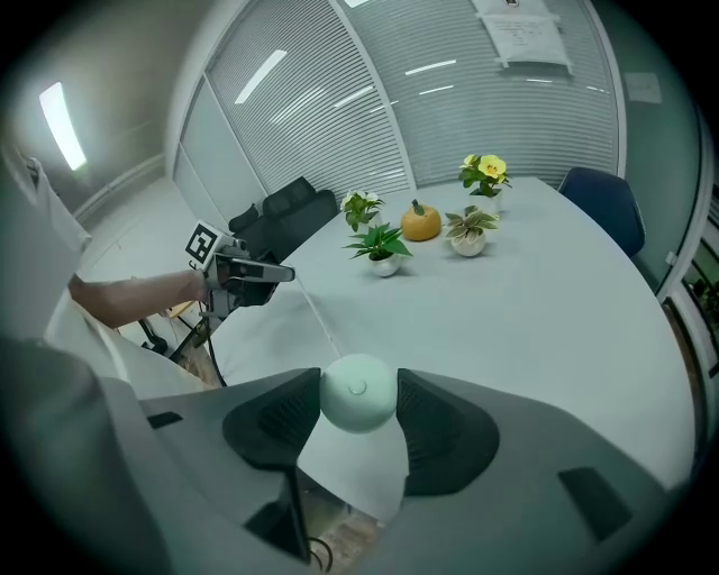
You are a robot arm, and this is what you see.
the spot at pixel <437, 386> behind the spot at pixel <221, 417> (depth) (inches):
1.2
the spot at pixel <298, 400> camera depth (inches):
2.9
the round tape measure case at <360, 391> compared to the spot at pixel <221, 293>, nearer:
round tape measure case at <360, 391>
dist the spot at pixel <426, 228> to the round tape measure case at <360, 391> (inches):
14.2
